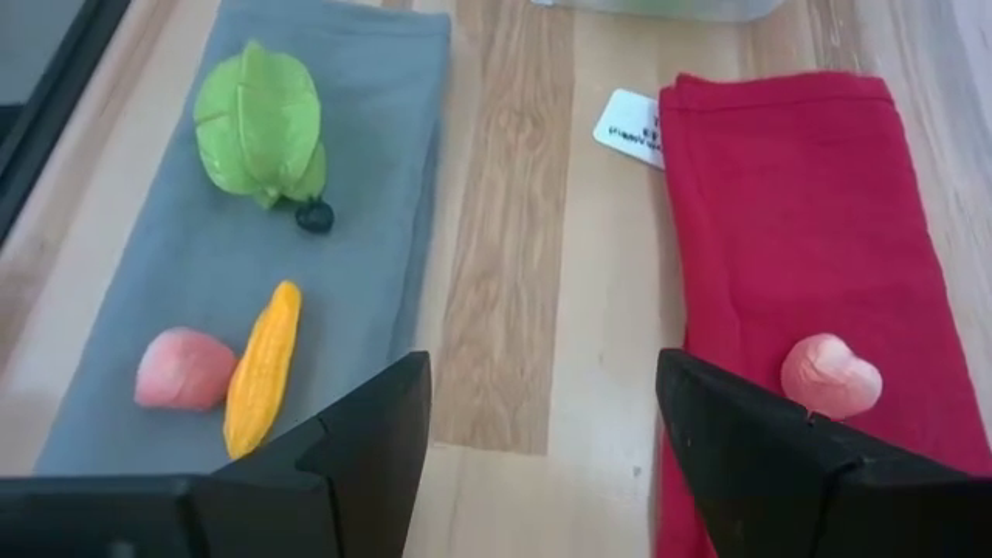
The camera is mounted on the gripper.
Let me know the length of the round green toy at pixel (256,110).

2.7 inches.

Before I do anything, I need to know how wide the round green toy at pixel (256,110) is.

Probably around 1.8 inches.

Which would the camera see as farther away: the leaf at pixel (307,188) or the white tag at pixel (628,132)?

That would be the white tag.

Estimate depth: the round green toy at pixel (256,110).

Looks like 7.4 inches.

